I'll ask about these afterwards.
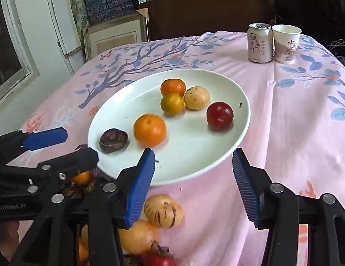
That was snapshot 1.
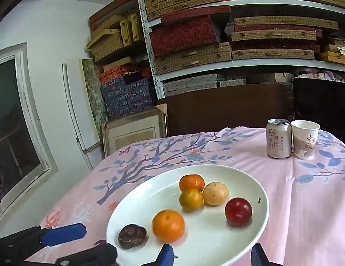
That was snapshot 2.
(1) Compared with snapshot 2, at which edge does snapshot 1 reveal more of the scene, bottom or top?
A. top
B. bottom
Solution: B
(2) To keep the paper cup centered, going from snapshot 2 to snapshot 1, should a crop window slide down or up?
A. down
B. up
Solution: B
